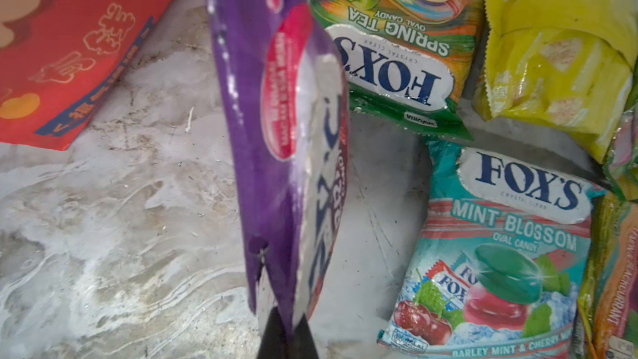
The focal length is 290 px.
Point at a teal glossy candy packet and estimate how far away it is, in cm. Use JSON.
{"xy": [487, 302], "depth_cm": 18.3}
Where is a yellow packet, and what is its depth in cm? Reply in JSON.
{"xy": [562, 11], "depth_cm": 17.9}
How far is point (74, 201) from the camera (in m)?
0.21
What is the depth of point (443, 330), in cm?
18.4
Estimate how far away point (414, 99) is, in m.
0.19
